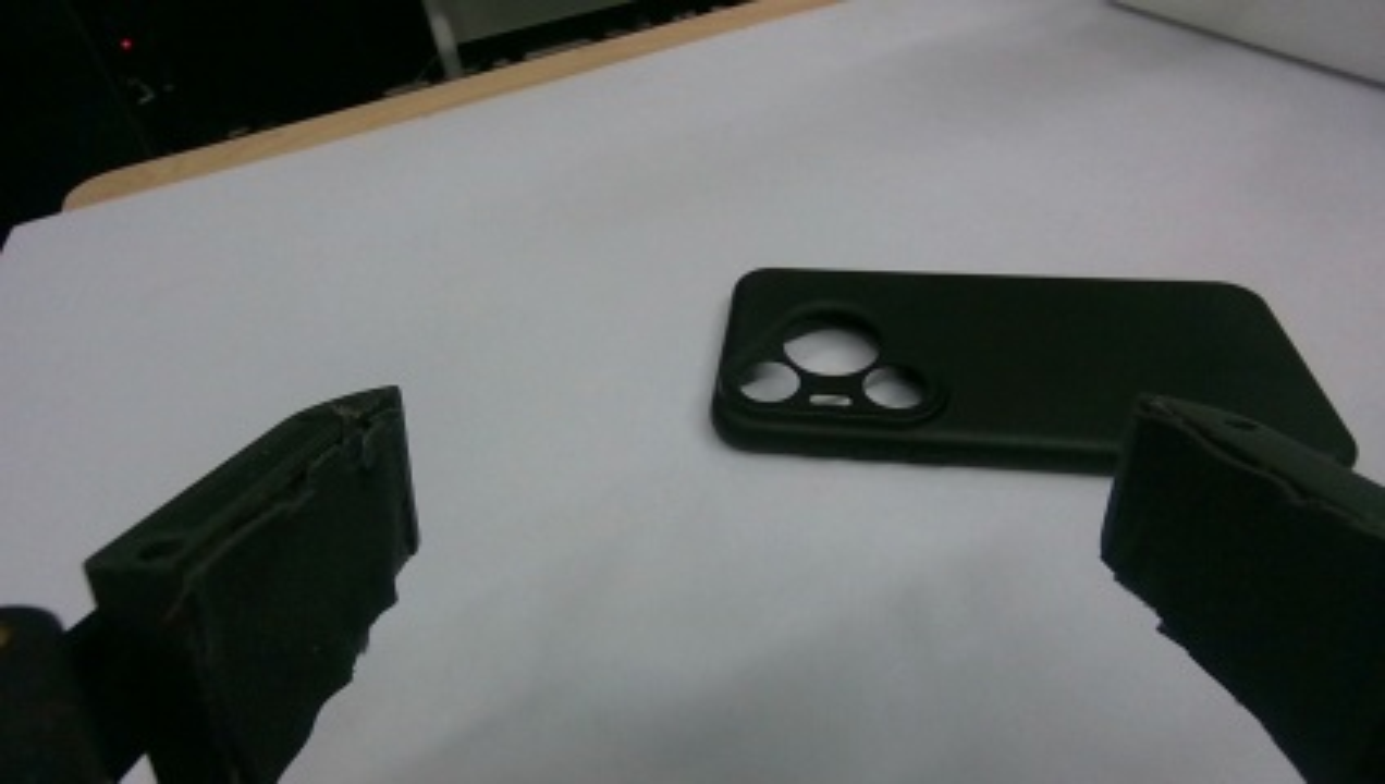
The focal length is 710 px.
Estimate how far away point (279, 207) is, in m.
0.33
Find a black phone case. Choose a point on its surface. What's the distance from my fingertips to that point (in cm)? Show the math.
Where the fingertips would meet: at (753, 439), depth ≈ 11.4 cm
Black phone case: at (1030, 354), depth ≈ 20.6 cm
Forward = object depth - fingertip depth = 20.6 - 11.4 = 9.2 cm
Right of the fingertips ≈ 8.9 cm
Down from the fingertips ≈ -1.9 cm
Straight-line distance = √(forward² + right² + down²) = √(9.2² + 8.9² + (-1.9)²) = 12.9 cm
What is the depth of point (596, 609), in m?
0.17
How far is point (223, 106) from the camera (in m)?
1.64
